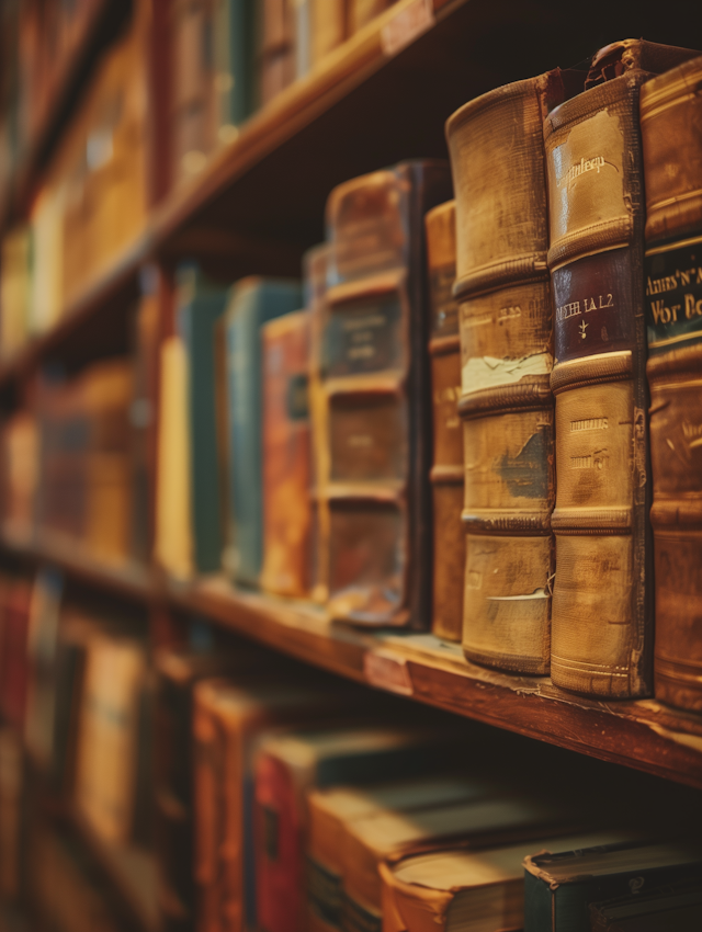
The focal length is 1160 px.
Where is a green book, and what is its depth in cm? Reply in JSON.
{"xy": [202, 408], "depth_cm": 86.4}
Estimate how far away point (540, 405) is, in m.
0.488
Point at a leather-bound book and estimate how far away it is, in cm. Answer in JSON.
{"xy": [508, 368], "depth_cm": 49.8}
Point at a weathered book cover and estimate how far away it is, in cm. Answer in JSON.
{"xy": [601, 395], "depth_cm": 45.4}
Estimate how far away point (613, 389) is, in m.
0.450
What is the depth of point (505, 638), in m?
0.496
